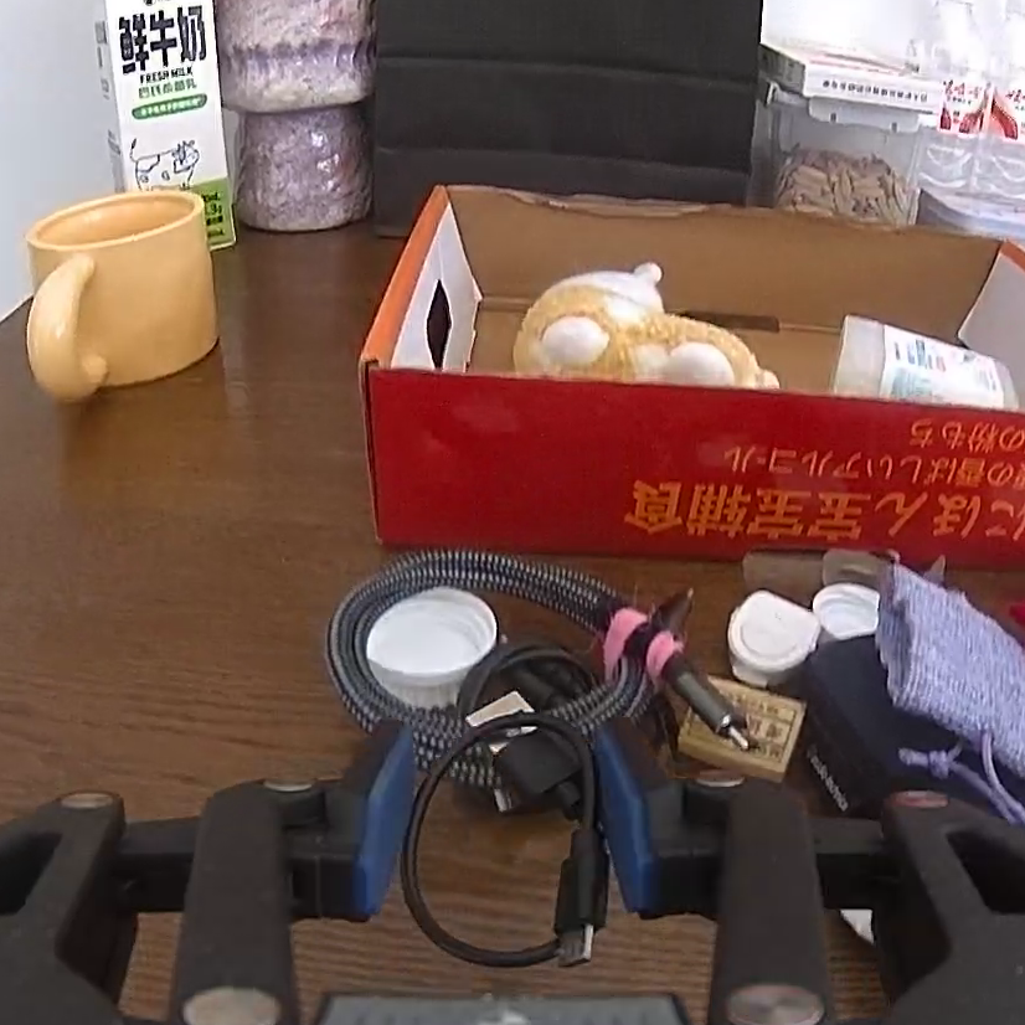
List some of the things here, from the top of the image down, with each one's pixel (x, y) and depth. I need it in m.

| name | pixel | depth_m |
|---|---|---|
| yellow mug | [124, 284] | 0.402 |
| plush toy | [607, 324] | 0.361 |
| white plastic bottle | [876, 359] | 0.368 |
| gray braided hose | [578, 598] | 0.264 |

